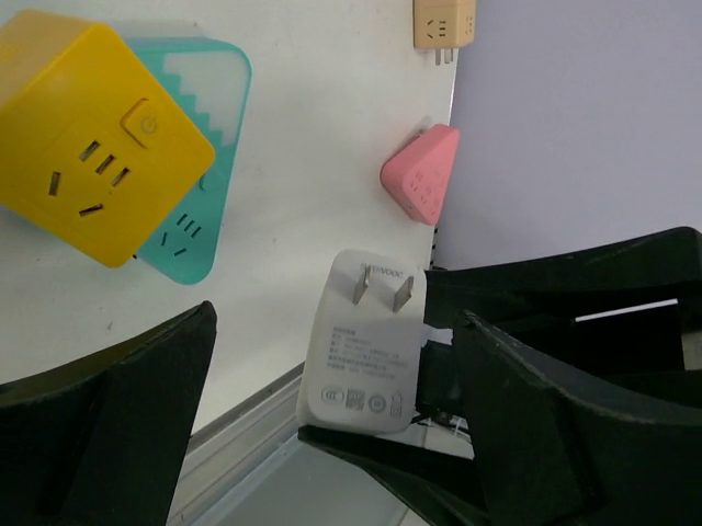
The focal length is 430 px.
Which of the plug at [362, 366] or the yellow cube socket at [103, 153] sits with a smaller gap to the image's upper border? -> the yellow cube socket
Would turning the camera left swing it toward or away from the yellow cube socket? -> toward
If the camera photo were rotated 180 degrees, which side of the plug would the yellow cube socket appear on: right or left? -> right
